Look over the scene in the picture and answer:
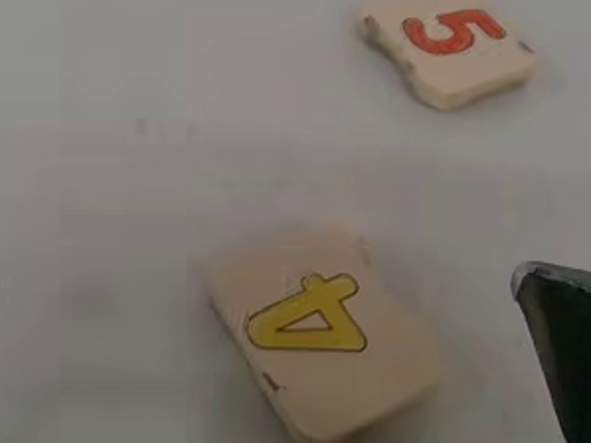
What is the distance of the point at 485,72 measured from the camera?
0.548ft

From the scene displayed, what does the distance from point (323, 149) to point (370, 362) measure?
0.05 m

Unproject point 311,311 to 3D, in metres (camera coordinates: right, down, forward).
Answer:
(0.002, 0.014, 0.126)

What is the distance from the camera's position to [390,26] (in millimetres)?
174

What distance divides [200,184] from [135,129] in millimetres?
20

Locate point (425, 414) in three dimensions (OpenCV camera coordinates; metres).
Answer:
(0.020, 0.030, 0.123)

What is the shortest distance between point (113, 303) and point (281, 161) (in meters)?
0.04

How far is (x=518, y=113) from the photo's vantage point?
167 millimetres

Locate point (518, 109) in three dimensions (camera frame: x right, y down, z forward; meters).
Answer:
(0.045, -0.023, 0.168)

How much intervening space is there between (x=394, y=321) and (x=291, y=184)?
36 millimetres

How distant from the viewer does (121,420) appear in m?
0.12

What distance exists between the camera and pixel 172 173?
148 millimetres

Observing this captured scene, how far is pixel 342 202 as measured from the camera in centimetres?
14.8

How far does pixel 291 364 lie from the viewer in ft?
0.39

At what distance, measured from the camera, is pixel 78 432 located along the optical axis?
114 mm

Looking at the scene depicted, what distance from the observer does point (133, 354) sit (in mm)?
124
